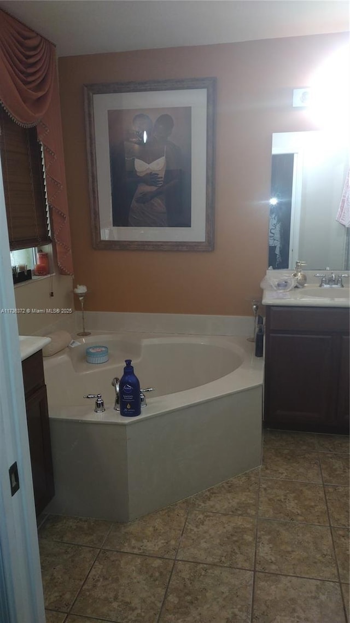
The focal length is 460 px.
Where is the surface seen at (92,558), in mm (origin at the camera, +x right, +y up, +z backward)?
(-348, -1042, -1964)

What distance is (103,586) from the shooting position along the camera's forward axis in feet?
5.96

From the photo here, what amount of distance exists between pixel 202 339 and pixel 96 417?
123cm

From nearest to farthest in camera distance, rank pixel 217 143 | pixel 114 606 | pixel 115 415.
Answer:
pixel 114 606, pixel 115 415, pixel 217 143

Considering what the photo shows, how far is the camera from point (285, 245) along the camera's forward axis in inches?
121

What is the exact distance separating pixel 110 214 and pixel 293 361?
160 centimetres

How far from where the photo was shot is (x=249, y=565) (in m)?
1.90

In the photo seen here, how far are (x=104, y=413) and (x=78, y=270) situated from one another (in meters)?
1.52

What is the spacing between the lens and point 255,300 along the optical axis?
3154 mm

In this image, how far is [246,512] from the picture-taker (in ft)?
7.25

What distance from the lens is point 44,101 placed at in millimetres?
2713

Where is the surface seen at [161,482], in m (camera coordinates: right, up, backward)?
(-0.07, -0.82, -2.23)

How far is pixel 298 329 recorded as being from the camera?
107 inches

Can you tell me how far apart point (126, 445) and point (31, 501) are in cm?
112

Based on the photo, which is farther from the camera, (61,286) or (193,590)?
(61,286)

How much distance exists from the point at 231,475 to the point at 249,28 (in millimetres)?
2496

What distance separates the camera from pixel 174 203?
124 inches

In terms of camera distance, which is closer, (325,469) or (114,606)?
(114,606)

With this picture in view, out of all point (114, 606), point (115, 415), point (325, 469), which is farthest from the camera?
point (325, 469)

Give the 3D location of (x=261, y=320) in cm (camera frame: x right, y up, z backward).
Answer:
(56, -6, -303)

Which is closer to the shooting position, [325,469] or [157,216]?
[325,469]

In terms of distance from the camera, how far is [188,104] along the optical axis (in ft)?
9.85

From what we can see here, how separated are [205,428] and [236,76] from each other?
216 centimetres
